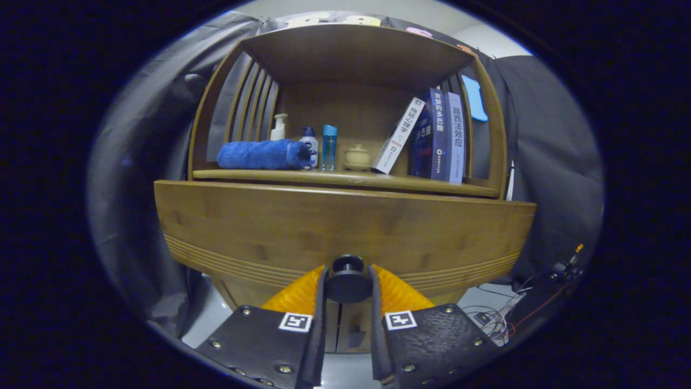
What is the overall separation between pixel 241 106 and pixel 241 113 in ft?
0.088

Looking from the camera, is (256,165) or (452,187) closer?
(452,187)

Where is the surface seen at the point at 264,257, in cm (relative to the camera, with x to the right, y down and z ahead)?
(-7.9, 6.0, 14.4)

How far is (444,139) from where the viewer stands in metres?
0.332

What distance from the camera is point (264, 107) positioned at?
1.358 ft

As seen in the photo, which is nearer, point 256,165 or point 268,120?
point 256,165

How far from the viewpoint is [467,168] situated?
31.6 centimetres

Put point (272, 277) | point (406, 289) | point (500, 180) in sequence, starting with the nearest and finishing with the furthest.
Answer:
point (406, 289)
point (272, 277)
point (500, 180)

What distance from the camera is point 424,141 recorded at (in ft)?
1.289

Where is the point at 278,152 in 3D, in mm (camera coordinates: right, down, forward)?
(-116, -92, 264)

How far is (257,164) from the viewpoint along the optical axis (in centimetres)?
26.6

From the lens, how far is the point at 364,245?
0.140 metres

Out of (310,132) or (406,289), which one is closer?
(406,289)

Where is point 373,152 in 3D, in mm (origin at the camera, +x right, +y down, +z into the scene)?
(76, -182, 544)

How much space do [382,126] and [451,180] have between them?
32.4cm

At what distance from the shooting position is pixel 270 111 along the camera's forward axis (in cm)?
45.8

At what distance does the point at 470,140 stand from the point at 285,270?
0.425m

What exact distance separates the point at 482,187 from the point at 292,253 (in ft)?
0.991

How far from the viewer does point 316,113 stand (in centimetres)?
51.0

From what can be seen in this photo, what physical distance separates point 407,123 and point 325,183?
29.8 centimetres

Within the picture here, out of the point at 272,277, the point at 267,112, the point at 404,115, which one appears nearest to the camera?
the point at 272,277

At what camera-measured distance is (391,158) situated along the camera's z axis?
0.392 m

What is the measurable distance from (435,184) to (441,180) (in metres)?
0.159
